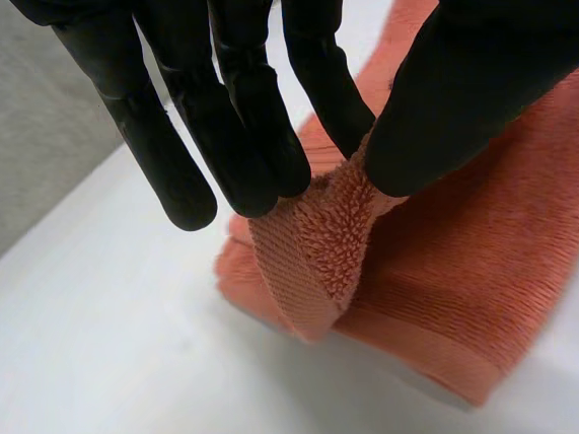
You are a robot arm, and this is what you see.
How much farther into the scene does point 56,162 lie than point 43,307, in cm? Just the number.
24.3
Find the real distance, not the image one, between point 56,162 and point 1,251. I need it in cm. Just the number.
16.0
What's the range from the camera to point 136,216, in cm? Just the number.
43.4
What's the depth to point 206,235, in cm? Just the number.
33.3
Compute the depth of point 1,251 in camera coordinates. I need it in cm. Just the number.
61.5
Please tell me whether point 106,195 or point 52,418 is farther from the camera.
point 106,195
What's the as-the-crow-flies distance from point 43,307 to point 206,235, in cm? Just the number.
20.5
